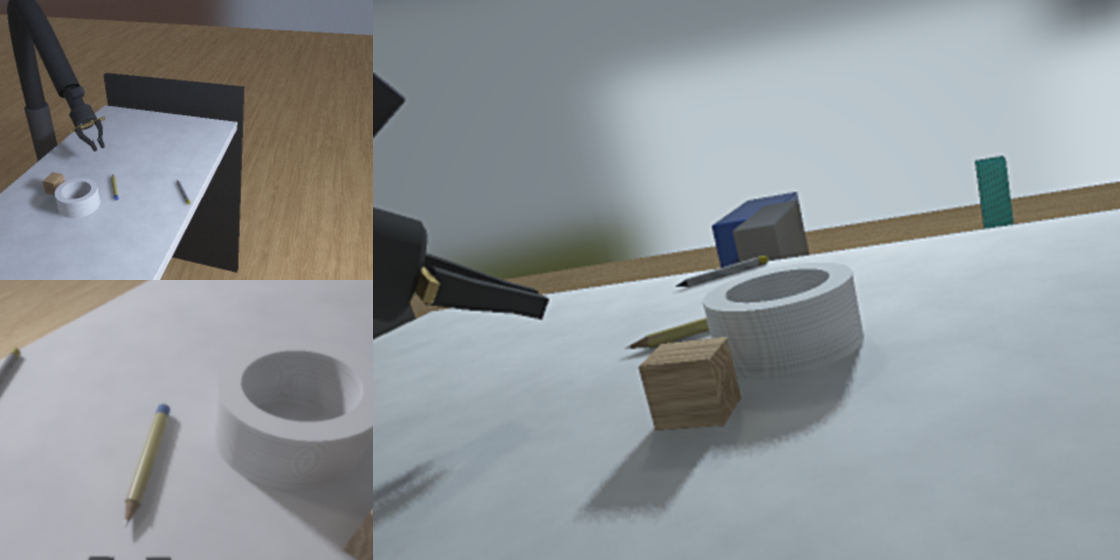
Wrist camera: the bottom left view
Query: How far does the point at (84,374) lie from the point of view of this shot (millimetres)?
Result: about 358 mm
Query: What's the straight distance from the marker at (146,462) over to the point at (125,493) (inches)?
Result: about 1.1 in
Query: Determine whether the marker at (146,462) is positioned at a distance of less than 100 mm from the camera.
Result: no
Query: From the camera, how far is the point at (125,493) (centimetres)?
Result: about 25.1 cm
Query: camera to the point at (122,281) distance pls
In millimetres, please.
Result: about 2430 mm
